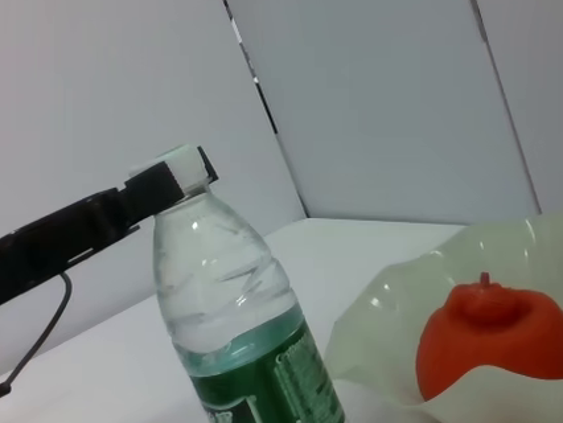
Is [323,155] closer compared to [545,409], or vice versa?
[545,409]

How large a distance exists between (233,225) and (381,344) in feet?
0.519

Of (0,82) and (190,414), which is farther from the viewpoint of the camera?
(0,82)

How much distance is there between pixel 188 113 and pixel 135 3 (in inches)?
5.21

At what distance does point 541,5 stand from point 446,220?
0.261 meters

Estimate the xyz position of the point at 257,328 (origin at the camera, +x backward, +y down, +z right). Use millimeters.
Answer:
(-358, 52, -11)

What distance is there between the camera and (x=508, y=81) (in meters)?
0.617

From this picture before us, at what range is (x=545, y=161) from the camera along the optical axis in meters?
0.622

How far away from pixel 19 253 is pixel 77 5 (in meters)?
0.527

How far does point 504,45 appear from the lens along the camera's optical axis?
60.4 centimetres

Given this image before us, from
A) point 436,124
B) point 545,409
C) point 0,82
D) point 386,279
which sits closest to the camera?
point 545,409

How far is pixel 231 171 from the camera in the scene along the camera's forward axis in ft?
3.159

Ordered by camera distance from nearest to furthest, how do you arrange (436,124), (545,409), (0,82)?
(545,409) < (436,124) < (0,82)

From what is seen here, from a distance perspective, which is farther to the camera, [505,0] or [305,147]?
[305,147]

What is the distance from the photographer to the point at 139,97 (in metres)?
0.907

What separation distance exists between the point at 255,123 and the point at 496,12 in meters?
0.425

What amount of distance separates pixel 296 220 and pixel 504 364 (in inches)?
24.70

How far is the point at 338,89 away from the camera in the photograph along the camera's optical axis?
82.3 centimetres

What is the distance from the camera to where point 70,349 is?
2.740 ft

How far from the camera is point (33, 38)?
0.852m

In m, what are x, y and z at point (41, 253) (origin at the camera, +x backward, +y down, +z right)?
(-0.406, 0.020, -0.117)

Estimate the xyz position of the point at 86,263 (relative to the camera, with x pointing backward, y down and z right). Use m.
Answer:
(-0.902, 0.057, -0.212)

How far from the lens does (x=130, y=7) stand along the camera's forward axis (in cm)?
89.4
